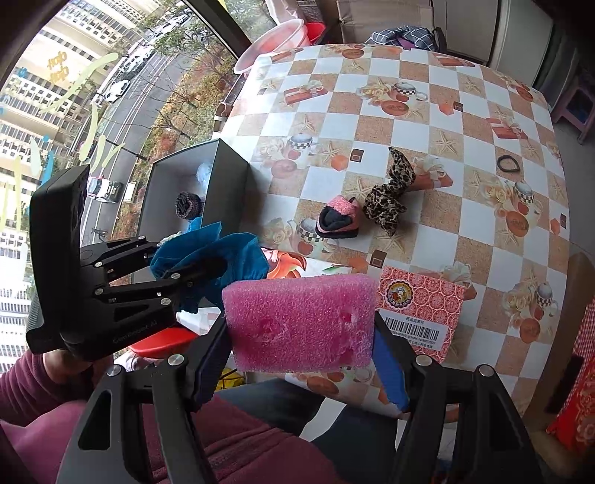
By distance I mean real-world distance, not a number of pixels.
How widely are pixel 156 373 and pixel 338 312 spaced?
0.251 feet

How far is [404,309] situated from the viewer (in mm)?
167

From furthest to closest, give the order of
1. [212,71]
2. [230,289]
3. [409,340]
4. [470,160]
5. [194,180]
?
[212,71] → [194,180] → [470,160] → [409,340] → [230,289]

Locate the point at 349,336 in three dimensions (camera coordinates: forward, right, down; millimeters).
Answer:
(97, 22, 37)

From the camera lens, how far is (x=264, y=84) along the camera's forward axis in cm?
45.2

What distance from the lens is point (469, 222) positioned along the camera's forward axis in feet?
0.911

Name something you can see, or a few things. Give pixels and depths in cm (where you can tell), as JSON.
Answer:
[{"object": "big window", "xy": [74, 112]}, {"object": "pink foam block", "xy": [297, 320], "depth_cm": 9.8}]

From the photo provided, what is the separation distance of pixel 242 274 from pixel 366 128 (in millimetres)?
340

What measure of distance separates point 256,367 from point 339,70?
0.554m

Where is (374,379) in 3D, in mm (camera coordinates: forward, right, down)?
(291, 110, 184)

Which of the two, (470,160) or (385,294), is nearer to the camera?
(385,294)

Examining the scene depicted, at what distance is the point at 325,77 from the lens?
0.395 metres

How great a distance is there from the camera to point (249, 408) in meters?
0.315

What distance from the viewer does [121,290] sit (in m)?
0.119

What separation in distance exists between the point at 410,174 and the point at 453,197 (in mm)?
101

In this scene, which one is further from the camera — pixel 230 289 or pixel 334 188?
pixel 334 188

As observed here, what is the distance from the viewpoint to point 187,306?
17.3 cm

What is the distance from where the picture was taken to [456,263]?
0.918ft
